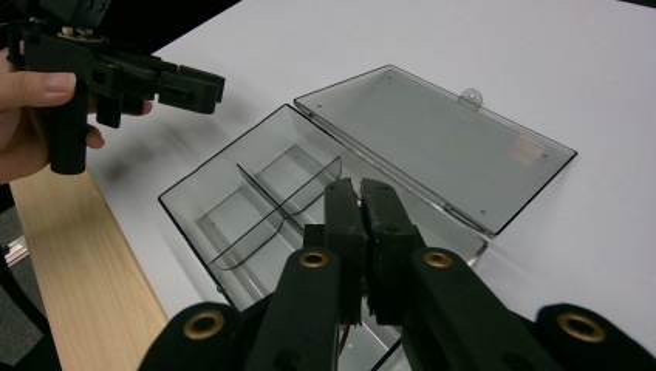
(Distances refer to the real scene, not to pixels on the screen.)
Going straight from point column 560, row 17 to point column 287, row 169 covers 0.317 m.
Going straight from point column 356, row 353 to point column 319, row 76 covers 0.269 m.
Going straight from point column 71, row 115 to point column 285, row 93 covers 0.185 m.
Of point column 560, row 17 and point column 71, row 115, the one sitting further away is point column 560, row 17.
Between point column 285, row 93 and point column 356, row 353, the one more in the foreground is point column 356, row 353.
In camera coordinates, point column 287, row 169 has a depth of 0.291 m.
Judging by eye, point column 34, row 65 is 0.219 m from the camera.
